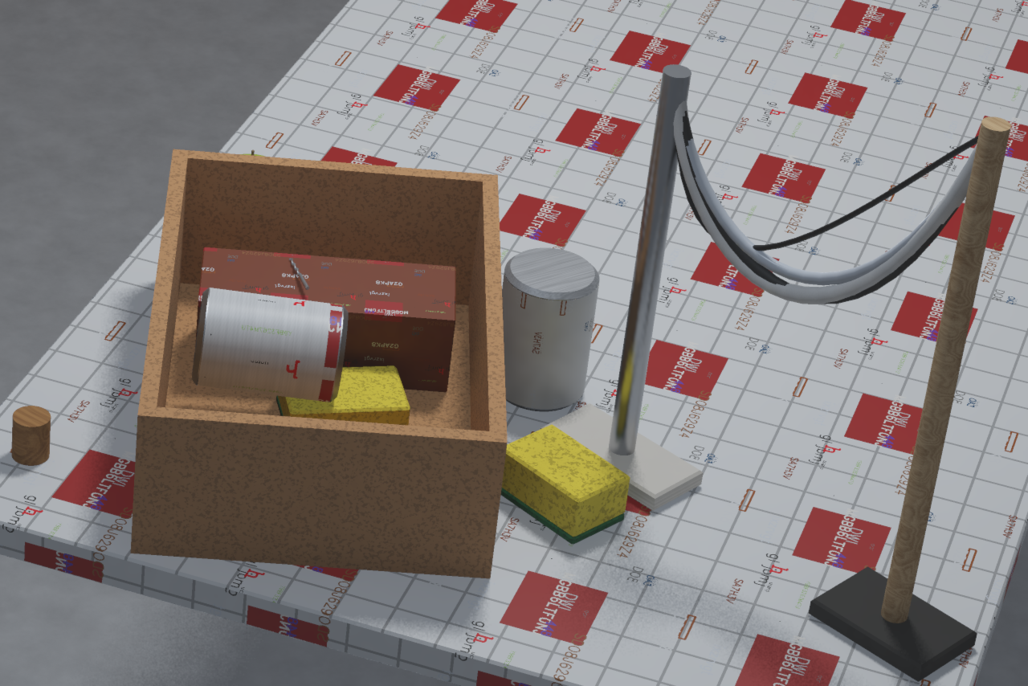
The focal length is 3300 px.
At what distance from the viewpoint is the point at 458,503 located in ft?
7.731

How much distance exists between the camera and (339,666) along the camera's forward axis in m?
3.805

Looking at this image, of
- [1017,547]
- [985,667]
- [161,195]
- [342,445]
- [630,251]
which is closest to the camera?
[342,445]

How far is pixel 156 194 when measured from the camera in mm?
4658

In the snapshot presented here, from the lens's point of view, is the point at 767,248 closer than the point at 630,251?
Yes

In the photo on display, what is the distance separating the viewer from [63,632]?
3.804 meters

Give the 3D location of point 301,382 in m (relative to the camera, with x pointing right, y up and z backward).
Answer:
(-0.159, -0.030, -2.468)

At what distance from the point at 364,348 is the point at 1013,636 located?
163.7 centimetres

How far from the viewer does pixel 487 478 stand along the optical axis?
2.345 meters

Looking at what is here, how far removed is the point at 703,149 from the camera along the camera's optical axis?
2.970 m

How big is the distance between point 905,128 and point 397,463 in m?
0.882

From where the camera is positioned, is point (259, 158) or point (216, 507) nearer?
point (216, 507)

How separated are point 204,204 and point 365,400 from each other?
0.793 ft

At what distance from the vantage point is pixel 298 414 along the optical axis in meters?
2.494

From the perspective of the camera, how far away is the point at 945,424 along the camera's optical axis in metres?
2.285

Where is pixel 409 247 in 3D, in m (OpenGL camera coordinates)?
(-0.084, 0.077, -2.669)

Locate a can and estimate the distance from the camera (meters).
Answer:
(270,345), 2.455 meters

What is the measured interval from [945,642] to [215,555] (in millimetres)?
527
